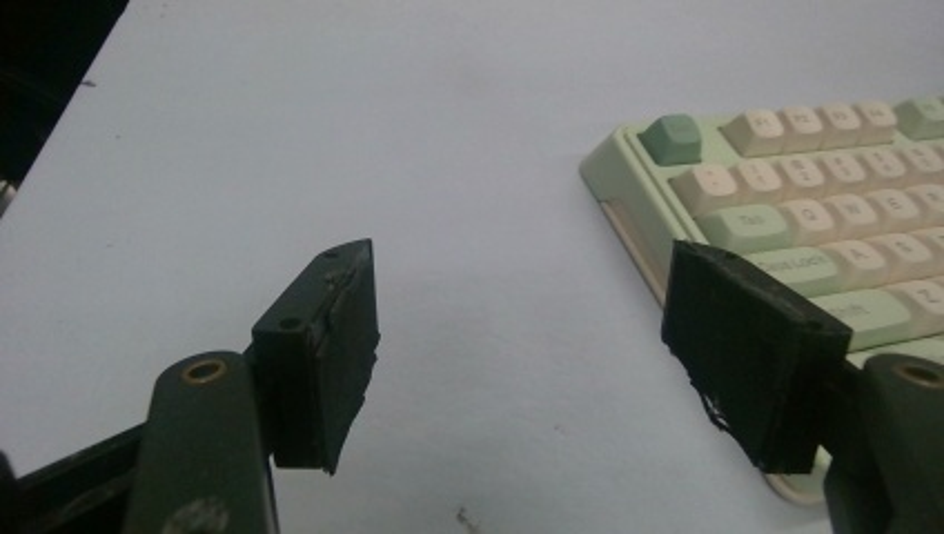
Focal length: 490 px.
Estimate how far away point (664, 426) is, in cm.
14.5
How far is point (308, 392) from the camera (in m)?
0.069
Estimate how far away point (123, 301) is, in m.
0.161
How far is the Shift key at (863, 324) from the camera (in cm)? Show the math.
True span ≈ 1.7 cm
Endpoints: (857, 291), (868, 346)
Apparent span = √((868 - 857)² + (346 - 291)²) = 56 px
Distance = focal length × true span / apparent span = 490 × 1.7 / 56 = 14.9 cm
